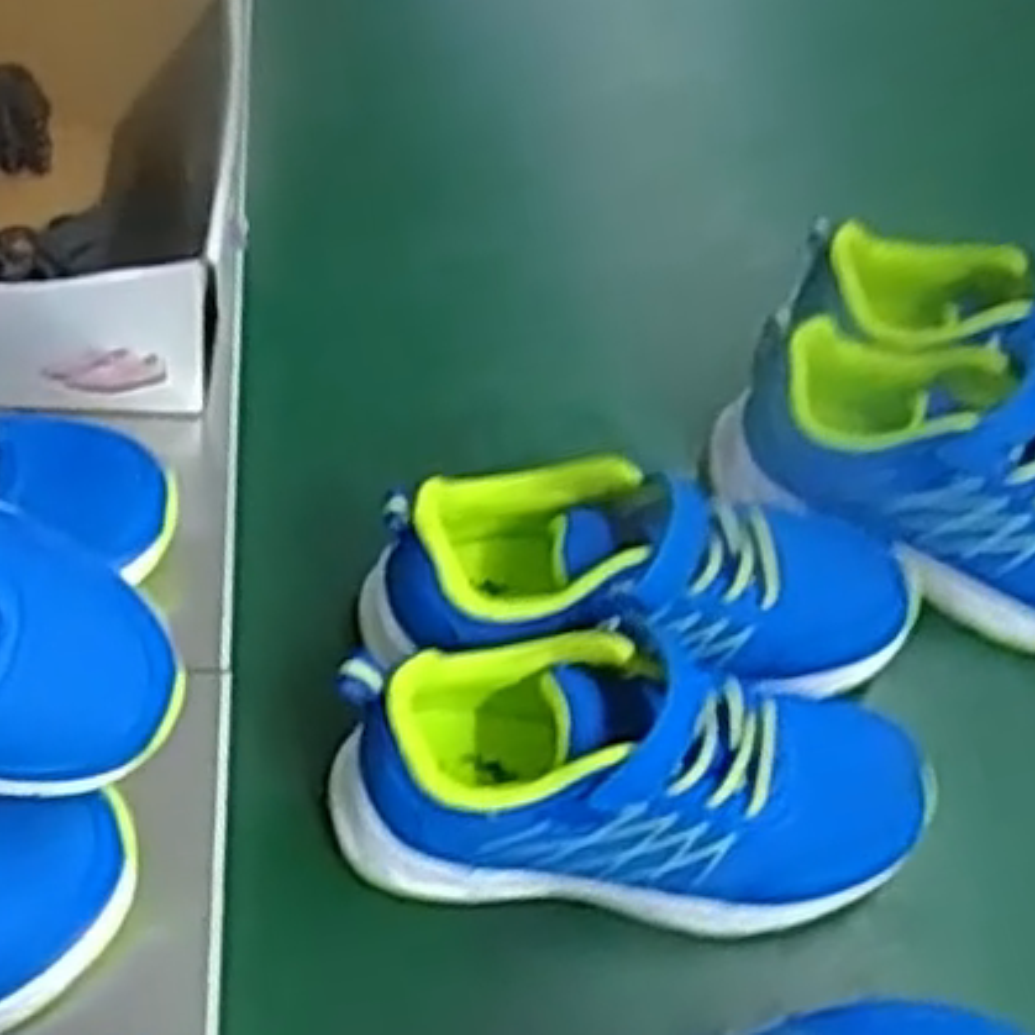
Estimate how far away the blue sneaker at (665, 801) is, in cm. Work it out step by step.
Edges: (338, 748), (927, 824)
True size parallel to the image plane ≈ 20.3 cm
Size in the image = √((927 - 338)² + (824 - 748)²) = 594 px
Focal length ≈ 1550 px
Depth = focal length · true size / size in the image = 1550 · 20.3 / 594 = 53.0 cm
